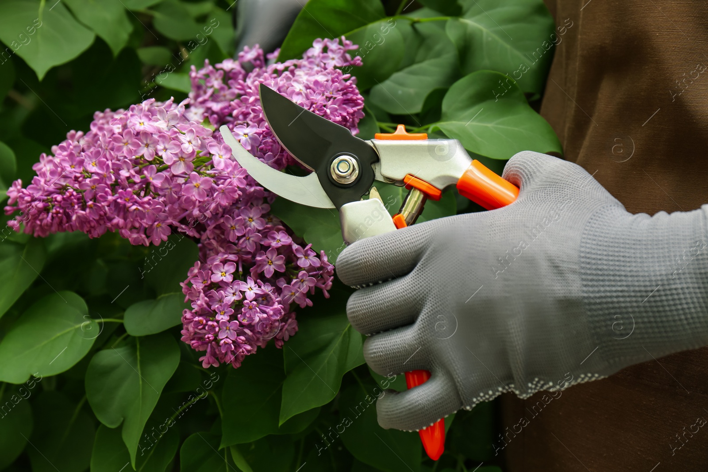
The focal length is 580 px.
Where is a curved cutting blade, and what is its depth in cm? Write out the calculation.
Position in the image: (319, 144)
Edge pixels: (260, 92), (369, 188)
Size in pixels = sqrt((369 - 260)**2 + (188 - 92)**2) = 145 px
True size ~ 6.9 cm
Depth = focal length * true size / size in pixels = 580 * 6.9 / 145 = 27.6 cm
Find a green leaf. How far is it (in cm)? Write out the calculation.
Position in the image: (319, 357)
Edge pixels: (281, 424), (345, 295)
Size in pixels = sqrt((345 - 281)**2 + (424 - 295)**2) = 144 px
True size ~ 7.7 cm
Depth = focal length * true size / size in pixels = 580 * 7.7 / 144 = 31.0 cm
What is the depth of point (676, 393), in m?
0.29
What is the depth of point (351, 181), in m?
0.28
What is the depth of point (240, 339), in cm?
27.6
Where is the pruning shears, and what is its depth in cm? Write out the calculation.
Position in the image: (358, 178)
Edge pixels: (262, 87), (443, 421)
Size in pixels = sqrt((443 - 262)**2 + (421 - 87)**2) = 380 px
True size ~ 17.9 cm
Depth = focal length * true size / size in pixels = 580 * 17.9 / 380 = 27.3 cm
